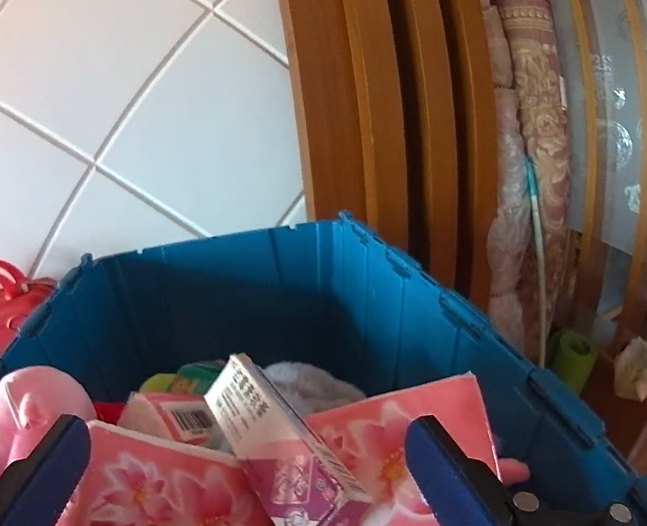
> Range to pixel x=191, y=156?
760 millimetres.
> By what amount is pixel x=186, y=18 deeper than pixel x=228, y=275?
104 millimetres.
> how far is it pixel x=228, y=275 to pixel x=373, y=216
368 millimetres.
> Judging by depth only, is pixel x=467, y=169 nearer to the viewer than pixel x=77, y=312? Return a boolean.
False
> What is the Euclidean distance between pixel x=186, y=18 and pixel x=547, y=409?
866 millimetres.
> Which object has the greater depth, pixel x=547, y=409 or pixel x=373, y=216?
Pixel x=373, y=216.
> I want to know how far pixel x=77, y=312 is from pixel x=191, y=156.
463 millimetres.
